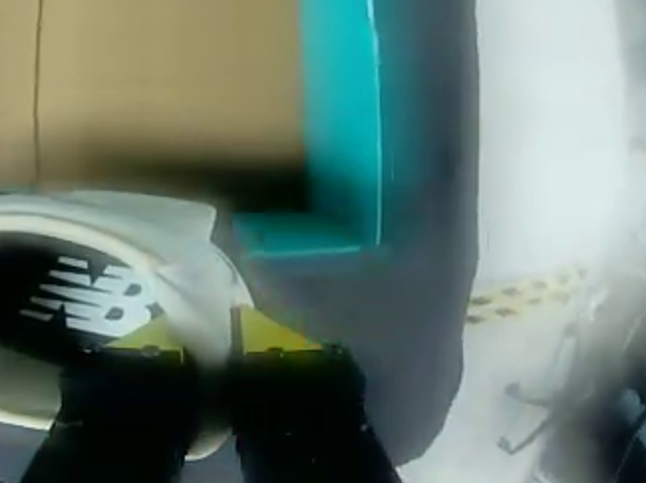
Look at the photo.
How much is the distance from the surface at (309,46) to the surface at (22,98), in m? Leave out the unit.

0.268

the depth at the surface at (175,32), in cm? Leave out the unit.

32.0

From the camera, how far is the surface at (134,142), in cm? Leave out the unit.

33.4

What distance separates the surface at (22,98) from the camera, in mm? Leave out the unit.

290

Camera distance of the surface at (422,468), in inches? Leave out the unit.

65.5

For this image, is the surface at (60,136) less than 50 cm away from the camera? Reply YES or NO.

YES

